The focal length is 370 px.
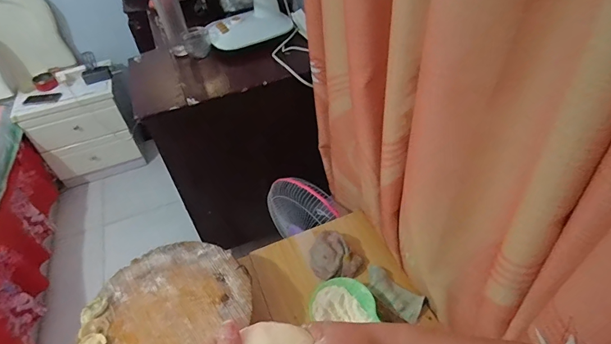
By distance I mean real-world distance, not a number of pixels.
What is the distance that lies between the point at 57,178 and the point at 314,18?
5.924 ft

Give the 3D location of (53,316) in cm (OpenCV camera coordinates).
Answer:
(-101.1, 57.9, 148.5)

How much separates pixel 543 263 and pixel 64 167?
219.1 centimetres

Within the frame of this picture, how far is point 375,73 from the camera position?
654mm

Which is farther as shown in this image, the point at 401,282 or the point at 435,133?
the point at 401,282

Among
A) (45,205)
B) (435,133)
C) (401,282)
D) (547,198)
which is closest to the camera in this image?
(547,198)

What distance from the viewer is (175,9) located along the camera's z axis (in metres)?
1.221

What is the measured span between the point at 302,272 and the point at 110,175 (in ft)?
5.115

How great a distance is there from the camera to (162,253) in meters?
0.913

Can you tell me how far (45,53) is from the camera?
77.65 inches

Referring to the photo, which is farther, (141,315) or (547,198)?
(141,315)

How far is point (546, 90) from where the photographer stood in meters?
0.406

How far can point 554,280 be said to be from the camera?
1.422 feet

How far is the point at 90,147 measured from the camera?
6.494 feet

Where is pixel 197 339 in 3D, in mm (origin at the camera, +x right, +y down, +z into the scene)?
(-218, 337, 745)

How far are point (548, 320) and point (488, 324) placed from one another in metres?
0.217

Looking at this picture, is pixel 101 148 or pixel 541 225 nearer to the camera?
pixel 541 225

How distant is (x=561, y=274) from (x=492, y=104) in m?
0.214

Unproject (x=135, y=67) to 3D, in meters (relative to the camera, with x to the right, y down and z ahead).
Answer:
(-0.591, -0.360, 1.306)

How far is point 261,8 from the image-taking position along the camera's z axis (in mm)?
1307

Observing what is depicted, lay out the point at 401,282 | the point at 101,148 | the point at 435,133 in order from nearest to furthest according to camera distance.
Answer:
the point at 435,133 < the point at 401,282 < the point at 101,148

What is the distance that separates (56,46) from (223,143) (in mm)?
1214

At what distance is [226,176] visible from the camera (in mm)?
1552
